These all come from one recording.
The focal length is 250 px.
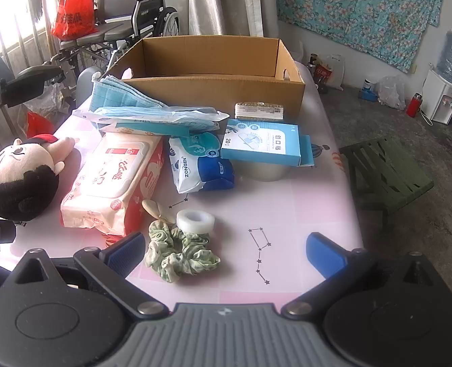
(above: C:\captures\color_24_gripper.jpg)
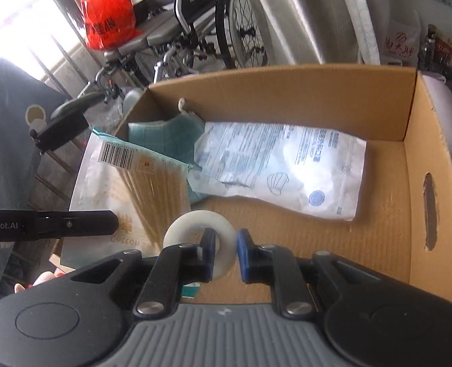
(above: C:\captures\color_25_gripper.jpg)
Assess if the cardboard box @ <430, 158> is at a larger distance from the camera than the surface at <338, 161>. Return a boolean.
false
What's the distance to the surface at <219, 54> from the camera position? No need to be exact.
~0.94 m
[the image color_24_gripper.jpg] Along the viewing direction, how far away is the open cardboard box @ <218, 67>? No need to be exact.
~0.65 m
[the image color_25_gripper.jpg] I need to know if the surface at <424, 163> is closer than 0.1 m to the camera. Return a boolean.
false
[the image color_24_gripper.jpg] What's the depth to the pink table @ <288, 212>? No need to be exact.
~0.36 m
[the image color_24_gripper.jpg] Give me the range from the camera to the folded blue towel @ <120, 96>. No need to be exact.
~0.40 m
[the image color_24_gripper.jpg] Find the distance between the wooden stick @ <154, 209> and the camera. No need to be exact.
~0.31 m
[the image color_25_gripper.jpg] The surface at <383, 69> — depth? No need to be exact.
~0.23 m
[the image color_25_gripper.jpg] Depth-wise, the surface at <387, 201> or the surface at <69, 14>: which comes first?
the surface at <387, 201>
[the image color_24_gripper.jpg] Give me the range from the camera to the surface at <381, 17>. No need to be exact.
~1.24 m
